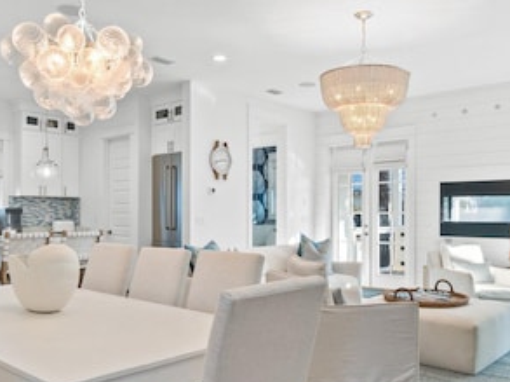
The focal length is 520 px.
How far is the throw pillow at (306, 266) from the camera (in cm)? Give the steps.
Edges: (287, 264), (326, 269)
Physical size ≈ 35.2 cm
Size in pixels = sqrt((326 - 287)^2 + (269 - 264)^2) = 39 px
Distance = focal length * physical size / size in pixels = 520 * 35.2 / 39 = 469.3 cm
